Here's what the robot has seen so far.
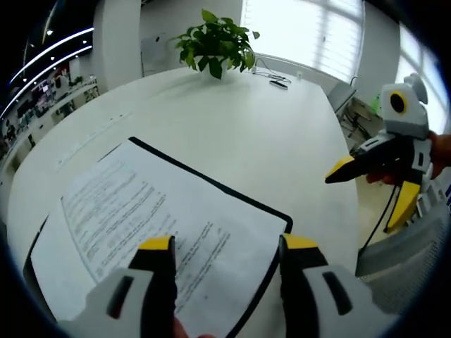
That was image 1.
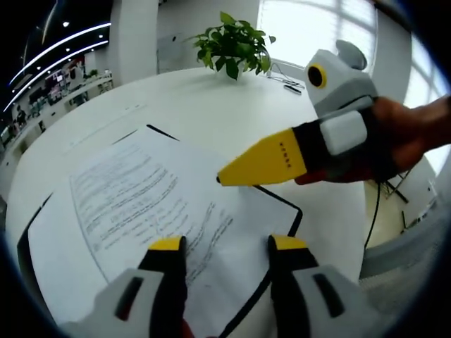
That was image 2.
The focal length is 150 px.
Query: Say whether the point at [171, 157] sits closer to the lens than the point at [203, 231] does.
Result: no
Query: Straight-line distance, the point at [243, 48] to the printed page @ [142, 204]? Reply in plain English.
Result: My estimate is 597 millimetres.
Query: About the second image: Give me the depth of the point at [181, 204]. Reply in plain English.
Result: Somewhere near 146 millimetres.
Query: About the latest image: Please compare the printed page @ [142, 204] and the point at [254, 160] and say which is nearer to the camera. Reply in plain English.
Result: The point at [254, 160], by the look of it.
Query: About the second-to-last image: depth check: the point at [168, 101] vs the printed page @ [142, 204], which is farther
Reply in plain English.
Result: My answer is the point at [168, 101].
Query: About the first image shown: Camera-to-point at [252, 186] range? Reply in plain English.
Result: Estimated at 196 millimetres.
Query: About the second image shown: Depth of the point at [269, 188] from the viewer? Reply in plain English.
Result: Somewhere near 184 millimetres.
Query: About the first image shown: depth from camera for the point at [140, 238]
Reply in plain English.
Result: Around 123 millimetres.
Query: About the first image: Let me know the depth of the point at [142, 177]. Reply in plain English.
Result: Estimated at 180 millimetres.
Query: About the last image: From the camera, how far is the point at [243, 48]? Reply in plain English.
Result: It's about 427 millimetres away.
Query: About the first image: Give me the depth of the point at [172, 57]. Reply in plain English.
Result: Depth: 2103 millimetres.
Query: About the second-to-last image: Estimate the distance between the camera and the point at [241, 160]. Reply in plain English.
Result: The point at [241, 160] sits about 230 millimetres away.
